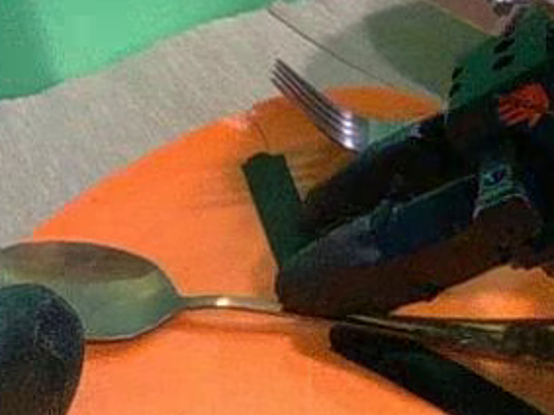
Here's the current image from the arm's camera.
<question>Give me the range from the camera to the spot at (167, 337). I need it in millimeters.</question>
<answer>241 mm.</answer>
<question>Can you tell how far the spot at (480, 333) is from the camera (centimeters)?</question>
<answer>22.3 cm.</answer>
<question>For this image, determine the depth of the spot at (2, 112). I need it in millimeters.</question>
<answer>382 mm.</answer>
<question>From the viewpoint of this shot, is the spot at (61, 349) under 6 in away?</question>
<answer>Yep.</answer>
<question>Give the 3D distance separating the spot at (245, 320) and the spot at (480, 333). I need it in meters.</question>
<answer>0.070 m.</answer>
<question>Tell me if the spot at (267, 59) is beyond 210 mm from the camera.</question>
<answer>Yep.</answer>
